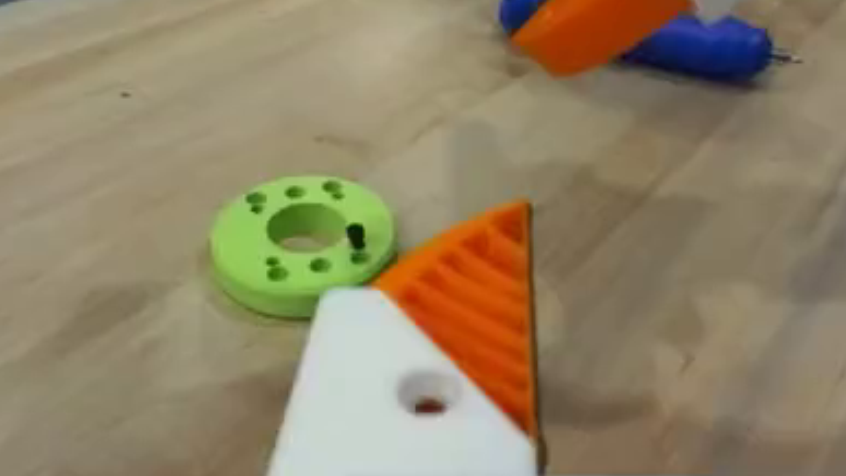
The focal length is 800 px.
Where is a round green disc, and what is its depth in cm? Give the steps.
Position in the image: (287, 230)
Edges: (222, 287), (375, 197)
Size in pixels = √((375 − 222)² + (287 − 197)²) = 178 px
Real size ≈ 8.8 cm
Distance = focal length × real size ÷ size in pixels = 800 × 8.8 ÷ 178 = 39.6 cm
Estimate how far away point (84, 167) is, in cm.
43.8
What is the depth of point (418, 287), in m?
0.14
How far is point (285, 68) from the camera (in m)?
0.55
